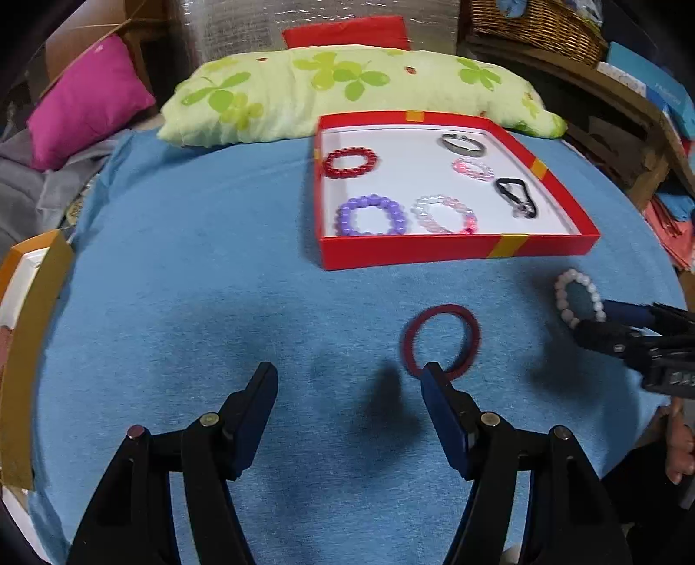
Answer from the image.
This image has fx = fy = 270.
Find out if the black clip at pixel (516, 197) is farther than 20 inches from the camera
Nope.
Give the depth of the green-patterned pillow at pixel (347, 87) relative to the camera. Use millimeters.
The z-distance from the camera to the green-patterned pillow at pixel (347, 87) is 314 millimeters.
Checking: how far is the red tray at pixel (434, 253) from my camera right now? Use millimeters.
The distance between the lens and the red tray at pixel (434, 253) is 177 millimeters.
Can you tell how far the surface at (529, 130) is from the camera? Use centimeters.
From the viewpoint of this photo, the surface at (529, 130) is 36.1 centimeters away.
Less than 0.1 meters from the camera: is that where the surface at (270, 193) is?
Nope.
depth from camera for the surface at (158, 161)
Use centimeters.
In camera coordinates, the surface at (158, 161) has a depth of 33.7 centimeters.
